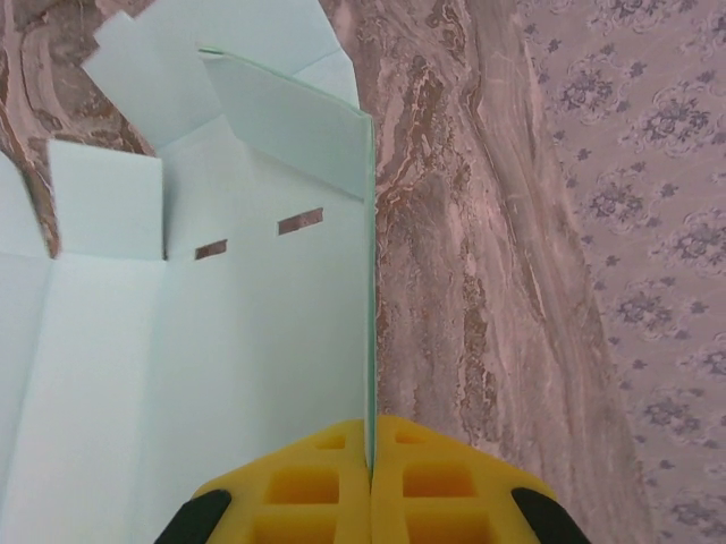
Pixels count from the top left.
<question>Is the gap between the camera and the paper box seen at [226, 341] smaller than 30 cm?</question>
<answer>yes</answer>
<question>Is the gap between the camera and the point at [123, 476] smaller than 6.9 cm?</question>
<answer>no</answer>
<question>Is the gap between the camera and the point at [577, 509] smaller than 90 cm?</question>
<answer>yes</answer>
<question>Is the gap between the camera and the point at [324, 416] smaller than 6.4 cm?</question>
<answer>no</answer>
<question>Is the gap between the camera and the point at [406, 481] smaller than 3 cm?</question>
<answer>no</answer>
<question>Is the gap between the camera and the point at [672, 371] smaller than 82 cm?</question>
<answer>yes</answer>
